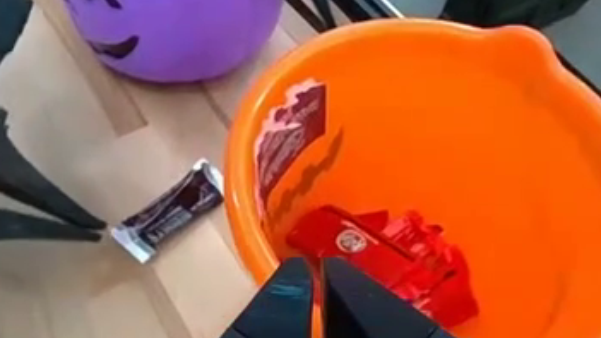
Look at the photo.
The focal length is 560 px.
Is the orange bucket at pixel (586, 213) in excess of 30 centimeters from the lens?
no
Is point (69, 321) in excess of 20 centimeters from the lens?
yes
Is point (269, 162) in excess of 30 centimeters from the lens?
no
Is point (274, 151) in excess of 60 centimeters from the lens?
no
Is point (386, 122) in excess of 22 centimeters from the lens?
yes
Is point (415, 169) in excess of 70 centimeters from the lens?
no
